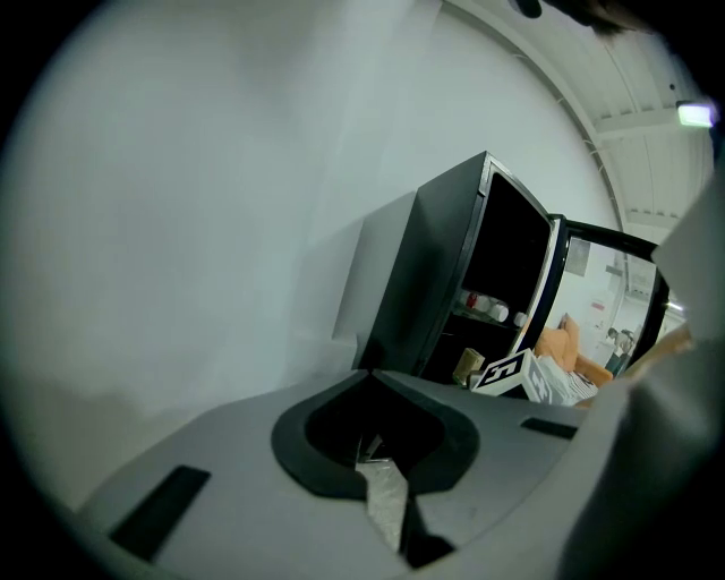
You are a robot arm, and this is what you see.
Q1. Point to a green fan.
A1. no green fan visible

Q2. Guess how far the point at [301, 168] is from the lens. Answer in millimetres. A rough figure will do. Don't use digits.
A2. four hundred thirty millimetres

